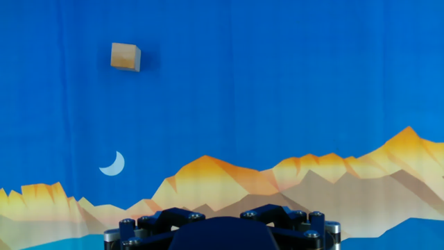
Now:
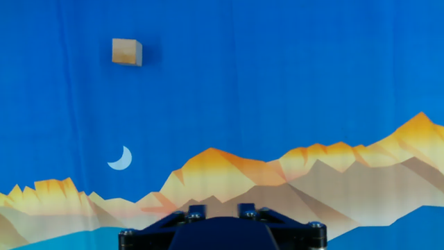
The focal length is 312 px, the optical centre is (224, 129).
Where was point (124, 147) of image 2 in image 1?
[117, 153]
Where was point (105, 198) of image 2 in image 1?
[94, 205]
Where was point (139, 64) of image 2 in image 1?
[137, 70]
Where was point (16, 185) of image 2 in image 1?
[2, 189]
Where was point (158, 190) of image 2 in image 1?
[150, 197]
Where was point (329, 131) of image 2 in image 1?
[322, 142]
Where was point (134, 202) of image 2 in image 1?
[125, 209]
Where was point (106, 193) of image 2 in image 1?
[96, 199]
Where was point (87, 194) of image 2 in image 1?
[77, 200]
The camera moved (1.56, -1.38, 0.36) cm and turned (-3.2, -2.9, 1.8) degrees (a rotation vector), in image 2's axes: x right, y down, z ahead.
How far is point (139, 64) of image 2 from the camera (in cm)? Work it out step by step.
Match in image 1: (137, 70)
Lens distortion: small
With the camera's turn undone = (137, 70) rotated by (3.2, 2.9, -1.8) degrees = (151, 55)
Disparity in x = 151 - 139 = 12 px
Pixels from centre = 151 - 224 = -73 px
Depth = (focal length * move right - pixels from centre * move ahead) / disparity = (312 * 1.56 - (-73) * 0.36) / 12 = (486.72 - (-26.28)) / 12 = 513 / 12 = 42.8 cm
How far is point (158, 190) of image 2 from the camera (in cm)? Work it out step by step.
Match in image 1: (150, 197)
Lens distortion: small
With the camera's turn undone = (150, 197) rotated by (3.2, 2.9, -1.8) degrees = (169, 180)
Disparity in x = 169 - 158 = 11 px
Pixels from centre = 169 - 224 = -55 px
Depth = (focal length * move right - pixels from centre * move ahead) / disparity = (312 * 1.56 - (-55) * 0.36) / 11 = (486.72 - (-19.8)) / 11 = 506.52 / 11 = 46.0 cm
